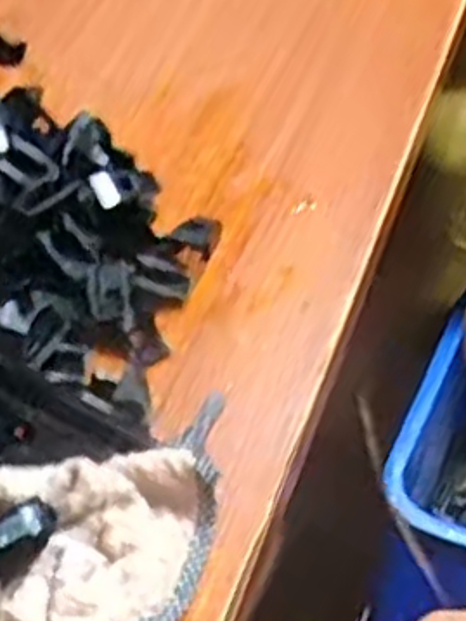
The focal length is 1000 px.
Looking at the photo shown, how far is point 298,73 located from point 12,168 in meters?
0.255

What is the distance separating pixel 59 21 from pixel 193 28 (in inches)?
3.40

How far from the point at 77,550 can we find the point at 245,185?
24.2 centimetres

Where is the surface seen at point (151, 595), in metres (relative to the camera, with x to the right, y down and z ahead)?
(-0.031, 0.107, 0.373)

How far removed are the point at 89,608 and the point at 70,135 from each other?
26.9cm

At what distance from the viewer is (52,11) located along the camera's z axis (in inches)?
26.96

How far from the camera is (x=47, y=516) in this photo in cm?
36.4

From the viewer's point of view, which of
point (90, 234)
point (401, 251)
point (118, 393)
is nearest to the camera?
point (118, 393)

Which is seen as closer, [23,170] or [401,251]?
[23,170]

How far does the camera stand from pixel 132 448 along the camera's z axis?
1.352ft

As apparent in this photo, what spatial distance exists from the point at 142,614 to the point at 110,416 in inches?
3.84

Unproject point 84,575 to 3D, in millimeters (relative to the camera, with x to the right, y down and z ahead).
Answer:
(-56, 99, 374)

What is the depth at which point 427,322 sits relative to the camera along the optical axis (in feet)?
2.879

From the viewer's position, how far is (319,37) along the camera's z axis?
70.3 cm

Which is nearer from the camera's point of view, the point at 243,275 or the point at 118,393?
the point at 118,393

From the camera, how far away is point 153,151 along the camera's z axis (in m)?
0.565

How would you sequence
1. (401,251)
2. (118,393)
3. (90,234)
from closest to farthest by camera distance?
(118,393) < (90,234) < (401,251)

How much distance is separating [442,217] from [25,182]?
16.29 inches

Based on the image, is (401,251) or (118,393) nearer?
(118,393)

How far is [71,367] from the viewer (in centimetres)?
46.0

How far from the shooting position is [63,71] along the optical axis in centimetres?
64.0

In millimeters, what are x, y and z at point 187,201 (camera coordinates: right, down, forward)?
(-23, -58, 542)

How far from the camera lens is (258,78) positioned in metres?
0.682
